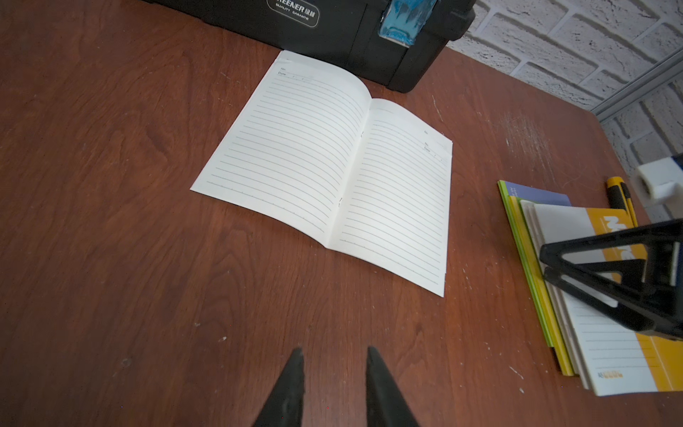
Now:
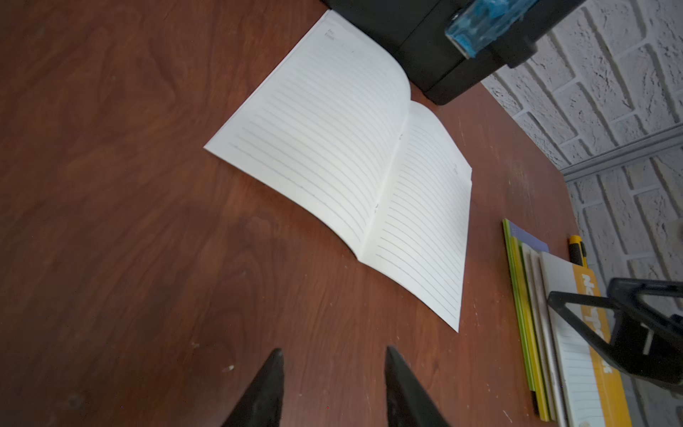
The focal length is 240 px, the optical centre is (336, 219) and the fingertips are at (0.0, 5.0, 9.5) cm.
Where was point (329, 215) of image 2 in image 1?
[292, 218]
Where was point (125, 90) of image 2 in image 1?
[135, 165]
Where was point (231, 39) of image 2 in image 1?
[203, 105]
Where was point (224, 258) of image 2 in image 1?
[212, 263]
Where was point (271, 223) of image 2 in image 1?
[247, 232]
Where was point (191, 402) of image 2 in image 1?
[198, 363]
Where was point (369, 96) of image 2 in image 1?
[323, 110]
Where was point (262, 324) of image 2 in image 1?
[246, 306]
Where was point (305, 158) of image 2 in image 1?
[267, 178]
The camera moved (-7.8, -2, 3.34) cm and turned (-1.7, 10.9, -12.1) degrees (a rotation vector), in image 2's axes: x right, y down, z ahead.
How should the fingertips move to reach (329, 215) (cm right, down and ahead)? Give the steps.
In image 1: (292, 218)
Lens distortion: small
Without the rotation = (292, 218) rotated by (1.7, -10.9, 12.1) degrees = (245, 196)
Disparity in x = 245 − 329 = -84 px
Pixels from centre = 245 − 336 = -91 px
Depth = (focal length × move right − pixels from centre × move ahead) / disparity = (240 × (-7.8) − (-91) × 3.34) / (-84) = (-1872 − (-303.94)) / (-84) = -1568.06 / (-84) = 18.7 cm
Right of the camera = (x − centre x) × depth / focal length = (329 − 336) × 18.7 / 240 = -0.5 cm
Down from the camera = (y − centre y) × depth / focal length = (215 − 219) × 18.7 / 240 = -0.3 cm
From the fingertips = (right, down, depth) − fingertips = (-0.5, -0.3, 18.7) − (0.0, 5.0, 9.5) = (-0.5, -5.3, 9.2) cm
If I closed now, would that point be between the fingertips? no
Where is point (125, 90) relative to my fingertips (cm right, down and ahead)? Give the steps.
In image 1: (135, 165)
Lens distortion: small
Without the rotation = (135, 165) rotated by (1.7, -10.9, 12.1) degrees = (61, 90)
Disparity in x = 61 − 125 = -64 px
Pixels from centre = 61 − 336 = -275 px
Depth = (focal length × move right − pixels from centre × move ahead) / disparity = (240 × (-7.8) − (-275) × 3.34) / (-64) = (-1872 − (-918.5)) / (-64) = -953.5 / (-64) = 14.9 cm
Right of the camera ≈ -13.2 cm
Down from the camera ≈ -7.6 cm
From the fingertips = (right, down, depth) − fingertips = (-13.2, -7.6, 14.9) − (0.0, 5.0, 9.5) = (-13.2, -12.6, 5.4) cm
If I closed now, would that point be between the fingertips? no
